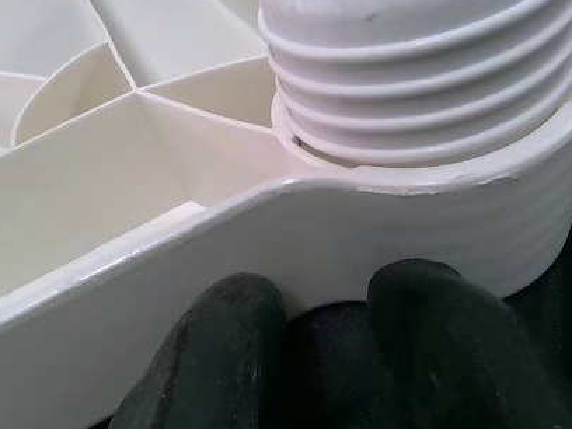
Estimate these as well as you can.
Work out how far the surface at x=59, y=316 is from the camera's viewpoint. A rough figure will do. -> Estimated at 8 centimeters.
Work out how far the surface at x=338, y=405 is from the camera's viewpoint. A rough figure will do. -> Estimated at 9 centimeters.
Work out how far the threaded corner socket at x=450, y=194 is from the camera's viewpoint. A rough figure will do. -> Estimated at 8 centimeters.
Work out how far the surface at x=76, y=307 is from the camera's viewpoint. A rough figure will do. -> Estimated at 8 centimeters.
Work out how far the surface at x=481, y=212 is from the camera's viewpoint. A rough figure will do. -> Estimated at 8 centimeters.
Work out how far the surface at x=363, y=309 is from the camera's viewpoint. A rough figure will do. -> Estimated at 11 centimeters.
